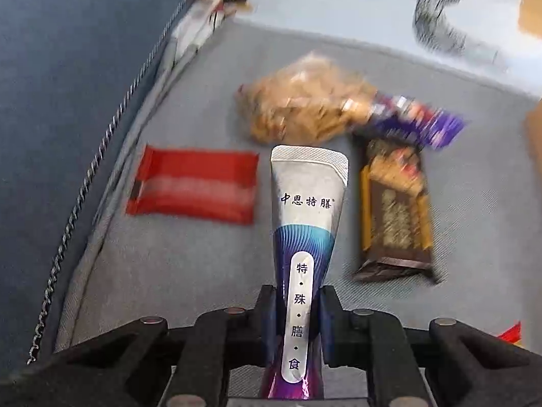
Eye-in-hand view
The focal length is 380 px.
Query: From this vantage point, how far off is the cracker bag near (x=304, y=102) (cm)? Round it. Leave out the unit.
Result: 24
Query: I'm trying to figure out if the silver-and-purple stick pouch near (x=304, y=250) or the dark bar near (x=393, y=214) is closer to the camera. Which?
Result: silver-and-purple stick pouch
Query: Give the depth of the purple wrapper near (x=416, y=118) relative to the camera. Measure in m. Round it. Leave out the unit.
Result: 0.26
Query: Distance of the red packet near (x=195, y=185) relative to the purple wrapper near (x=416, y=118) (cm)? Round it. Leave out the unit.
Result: 16
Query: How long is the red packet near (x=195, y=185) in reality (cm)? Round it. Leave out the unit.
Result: 8
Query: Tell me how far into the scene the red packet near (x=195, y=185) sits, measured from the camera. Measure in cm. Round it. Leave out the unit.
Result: 23
